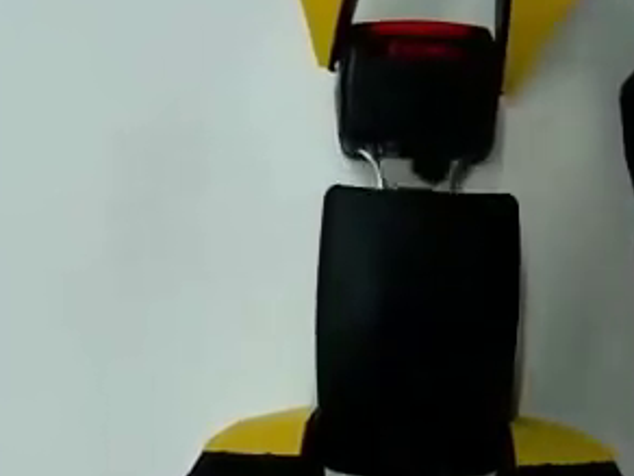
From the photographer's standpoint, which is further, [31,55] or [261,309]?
[31,55]

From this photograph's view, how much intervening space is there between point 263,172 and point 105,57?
10.3 centimetres

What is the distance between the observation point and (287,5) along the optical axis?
0.17 metres

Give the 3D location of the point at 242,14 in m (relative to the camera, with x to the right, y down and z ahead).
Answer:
(-0.035, -0.092, 0.177)

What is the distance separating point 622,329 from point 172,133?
17.2cm

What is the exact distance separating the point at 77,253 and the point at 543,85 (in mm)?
186

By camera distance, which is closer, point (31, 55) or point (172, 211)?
point (172, 211)

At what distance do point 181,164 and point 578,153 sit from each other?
0.14m

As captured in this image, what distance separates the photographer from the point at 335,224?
115 millimetres

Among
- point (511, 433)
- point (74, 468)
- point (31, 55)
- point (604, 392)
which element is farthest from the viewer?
point (31, 55)

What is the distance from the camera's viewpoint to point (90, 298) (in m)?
0.15

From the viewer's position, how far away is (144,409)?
0.14 metres

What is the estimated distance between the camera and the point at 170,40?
0.18 m

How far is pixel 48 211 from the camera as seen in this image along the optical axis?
0.17m

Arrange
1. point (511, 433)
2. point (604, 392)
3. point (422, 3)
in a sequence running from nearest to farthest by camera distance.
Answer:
1. point (511, 433)
2. point (604, 392)
3. point (422, 3)

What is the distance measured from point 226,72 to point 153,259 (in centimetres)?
7.5

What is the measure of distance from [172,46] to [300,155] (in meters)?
0.08

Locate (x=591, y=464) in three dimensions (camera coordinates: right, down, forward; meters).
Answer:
(0.050, 0.045, 0.070)

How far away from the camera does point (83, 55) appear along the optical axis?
0.613 feet

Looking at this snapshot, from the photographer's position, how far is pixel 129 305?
151 mm

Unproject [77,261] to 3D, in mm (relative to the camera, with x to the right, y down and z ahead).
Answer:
(-92, 11, 159)

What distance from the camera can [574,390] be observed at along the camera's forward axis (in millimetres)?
121

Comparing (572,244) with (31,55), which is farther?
(31,55)
